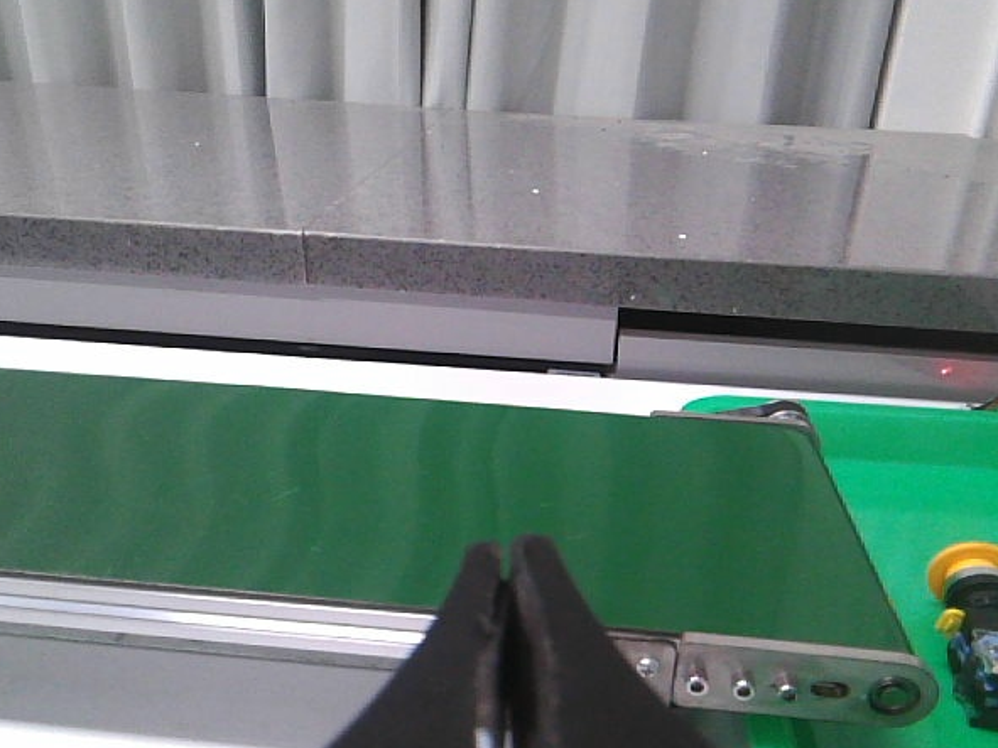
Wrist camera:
Q1. Are the parallel jaws to the left of the button?
A1. Yes.

Q2. State whether the gripper appears to the left or right of the bright green tray seen at 921,483 in the photo.
A2. Left.

Q3. Would a 0.2m advance along the gripper axis leave the fingertips short of the level of the bright green tray seen at 921,483?
A3. Yes.

